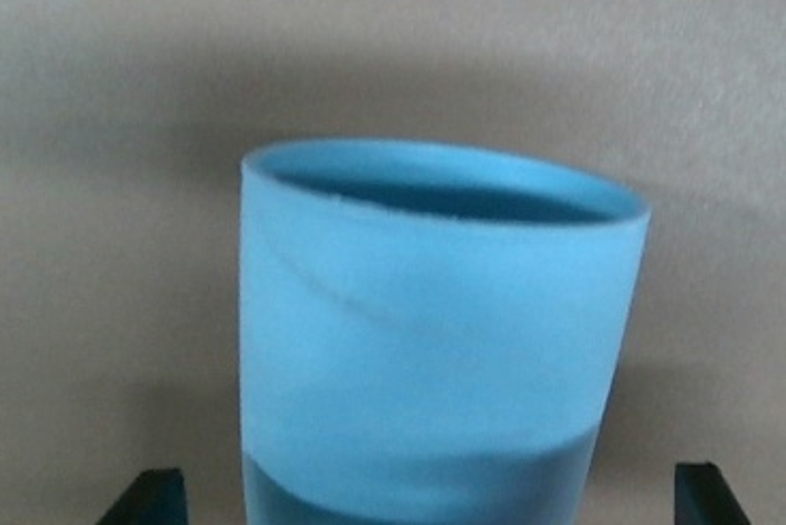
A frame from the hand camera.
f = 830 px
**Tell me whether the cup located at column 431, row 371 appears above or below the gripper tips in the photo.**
above

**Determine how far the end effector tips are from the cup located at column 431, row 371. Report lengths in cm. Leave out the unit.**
4

